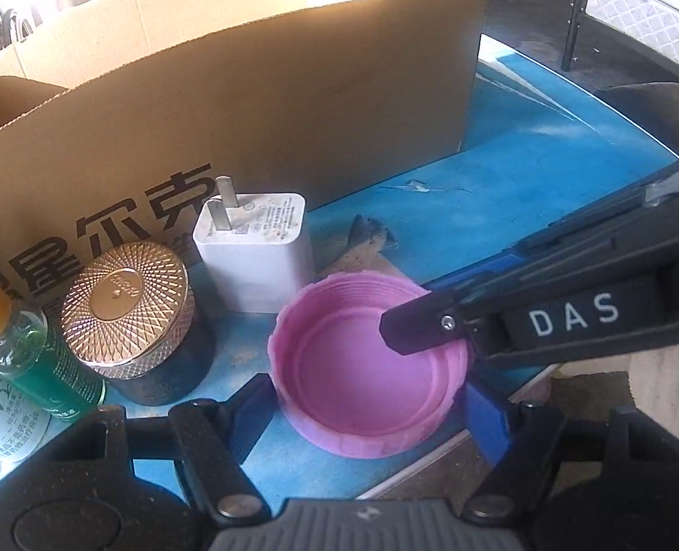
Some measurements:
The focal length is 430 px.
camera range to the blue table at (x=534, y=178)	25.2 cm
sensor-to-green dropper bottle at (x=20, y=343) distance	12.4 cm
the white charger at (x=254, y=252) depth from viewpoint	16.2 cm
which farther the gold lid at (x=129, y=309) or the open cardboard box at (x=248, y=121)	The open cardboard box
